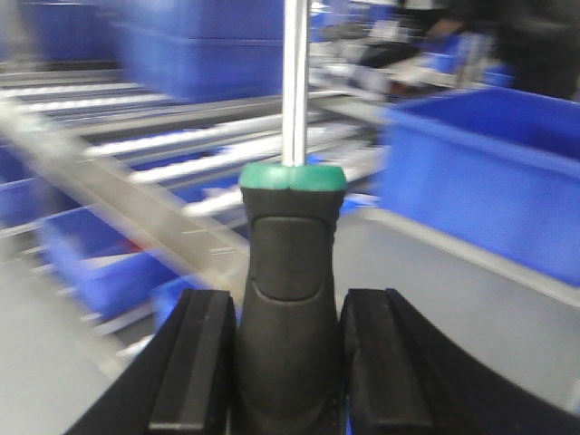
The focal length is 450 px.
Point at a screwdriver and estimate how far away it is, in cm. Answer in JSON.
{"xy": [288, 342], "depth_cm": 9.8}
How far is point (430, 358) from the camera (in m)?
0.083
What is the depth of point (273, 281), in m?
0.098
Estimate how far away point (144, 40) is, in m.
1.228
